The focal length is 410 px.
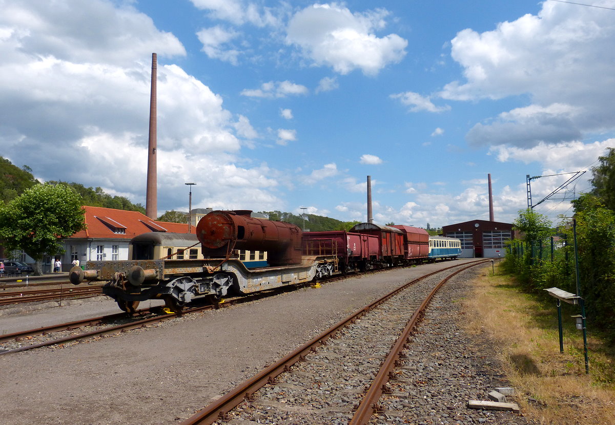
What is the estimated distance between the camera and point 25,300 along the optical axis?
14.4 meters

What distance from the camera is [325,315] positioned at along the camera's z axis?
1054 cm

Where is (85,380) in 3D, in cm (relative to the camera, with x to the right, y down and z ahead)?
(-303, 230, 554)

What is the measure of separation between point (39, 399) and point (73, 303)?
37.0 ft

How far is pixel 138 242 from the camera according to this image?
20.0 meters

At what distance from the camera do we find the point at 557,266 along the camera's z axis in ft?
39.9

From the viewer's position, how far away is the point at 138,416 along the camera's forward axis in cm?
434

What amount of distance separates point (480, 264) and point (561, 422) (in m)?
35.3

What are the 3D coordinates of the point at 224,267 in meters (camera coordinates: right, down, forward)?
(-2.42, 1.60, 11.75)

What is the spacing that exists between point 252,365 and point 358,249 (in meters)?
17.8

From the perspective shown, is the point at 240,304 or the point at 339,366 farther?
the point at 240,304

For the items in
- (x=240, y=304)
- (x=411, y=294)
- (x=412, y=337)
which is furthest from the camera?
(x=411, y=294)

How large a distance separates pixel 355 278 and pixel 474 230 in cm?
4891

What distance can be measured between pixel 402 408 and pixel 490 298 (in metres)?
10.0

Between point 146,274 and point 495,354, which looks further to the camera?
point 146,274

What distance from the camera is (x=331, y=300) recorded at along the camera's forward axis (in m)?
13.2

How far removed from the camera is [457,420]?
427 cm

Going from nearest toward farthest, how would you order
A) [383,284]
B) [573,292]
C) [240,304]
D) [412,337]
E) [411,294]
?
[412,337]
[573,292]
[240,304]
[411,294]
[383,284]

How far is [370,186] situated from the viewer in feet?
193

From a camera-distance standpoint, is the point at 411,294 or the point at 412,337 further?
the point at 411,294

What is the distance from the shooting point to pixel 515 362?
248 inches

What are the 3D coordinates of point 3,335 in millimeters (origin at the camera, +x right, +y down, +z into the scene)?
(-6246, 2520, 8320)

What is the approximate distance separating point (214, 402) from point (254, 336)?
12.2 ft
